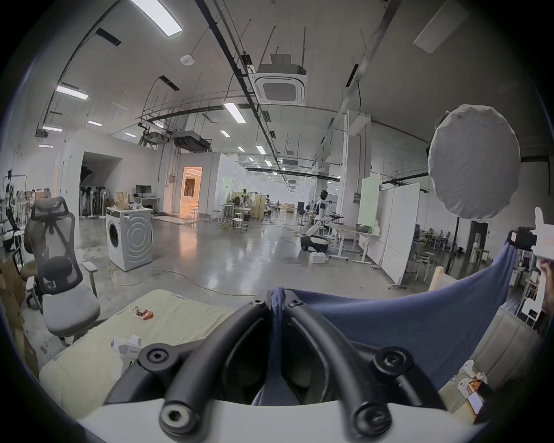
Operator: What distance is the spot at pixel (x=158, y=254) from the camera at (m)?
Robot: 2.40 meters or so.
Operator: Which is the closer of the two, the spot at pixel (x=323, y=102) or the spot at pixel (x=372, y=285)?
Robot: The spot at pixel (x=372, y=285) is closer.
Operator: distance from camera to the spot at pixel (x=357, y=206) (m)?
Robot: Maybe 5.31 meters.
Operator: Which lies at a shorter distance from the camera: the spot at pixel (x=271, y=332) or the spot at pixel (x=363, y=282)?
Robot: the spot at pixel (x=271, y=332)
